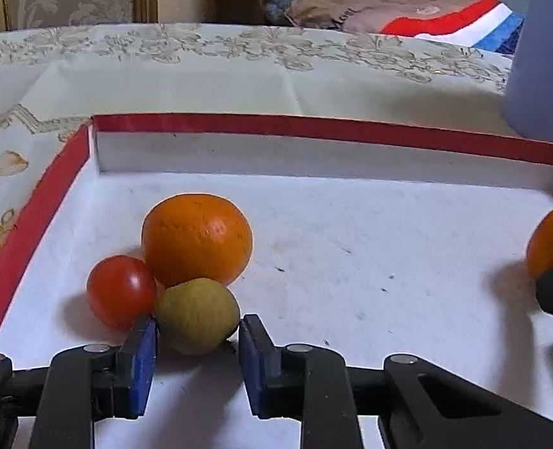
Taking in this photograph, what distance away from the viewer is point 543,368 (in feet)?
0.584

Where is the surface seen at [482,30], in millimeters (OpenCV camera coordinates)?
(672, -592, 1325)

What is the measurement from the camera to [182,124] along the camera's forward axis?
24.3 centimetres

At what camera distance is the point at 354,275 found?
213 mm

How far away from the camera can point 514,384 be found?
172 millimetres

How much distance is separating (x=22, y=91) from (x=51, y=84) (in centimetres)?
2.6

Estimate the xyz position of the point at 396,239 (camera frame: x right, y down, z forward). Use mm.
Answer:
(60, 8, 235)

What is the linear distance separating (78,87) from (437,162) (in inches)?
10.62

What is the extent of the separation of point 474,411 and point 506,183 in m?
0.239

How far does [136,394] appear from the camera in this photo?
0.097 meters

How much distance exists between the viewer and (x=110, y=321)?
165 millimetres

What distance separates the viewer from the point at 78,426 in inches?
2.65

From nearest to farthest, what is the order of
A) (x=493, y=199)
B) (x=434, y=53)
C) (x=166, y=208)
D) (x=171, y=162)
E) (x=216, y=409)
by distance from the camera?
(x=216, y=409) < (x=166, y=208) < (x=171, y=162) < (x=493, y=199) < (x=434, y=53)

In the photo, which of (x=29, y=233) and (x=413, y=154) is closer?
(x=29, y=233)

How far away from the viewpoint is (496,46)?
137.8 cm

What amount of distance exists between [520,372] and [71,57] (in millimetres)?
424

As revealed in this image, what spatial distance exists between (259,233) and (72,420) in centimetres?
16.2

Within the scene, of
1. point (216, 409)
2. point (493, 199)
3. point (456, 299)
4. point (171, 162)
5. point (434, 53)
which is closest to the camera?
point (216, 409)

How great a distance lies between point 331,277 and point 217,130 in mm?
99

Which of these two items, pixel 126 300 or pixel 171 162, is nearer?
pixel 126 300

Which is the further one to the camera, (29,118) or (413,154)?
(29,118)

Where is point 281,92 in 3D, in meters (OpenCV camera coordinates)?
(0.006, -0.103, 0.369)

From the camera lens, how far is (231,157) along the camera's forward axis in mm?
256
